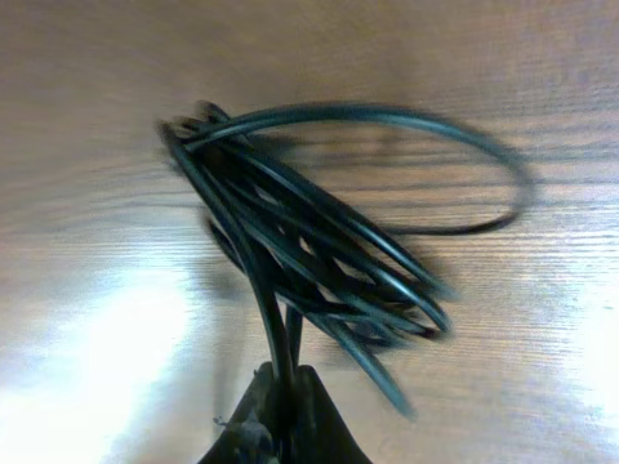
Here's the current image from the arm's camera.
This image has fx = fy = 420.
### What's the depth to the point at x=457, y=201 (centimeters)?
18.8

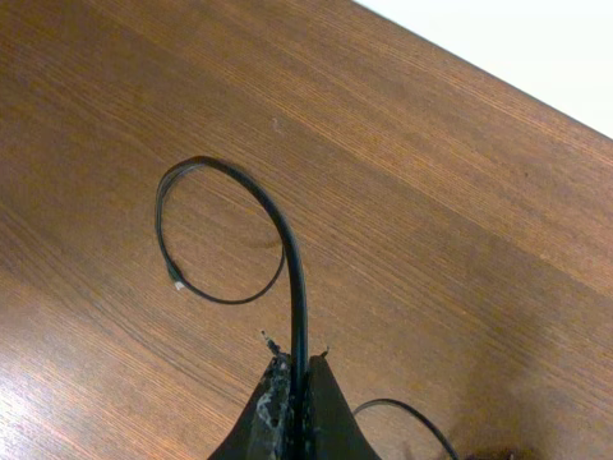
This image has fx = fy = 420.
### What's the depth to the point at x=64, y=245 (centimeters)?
40.8

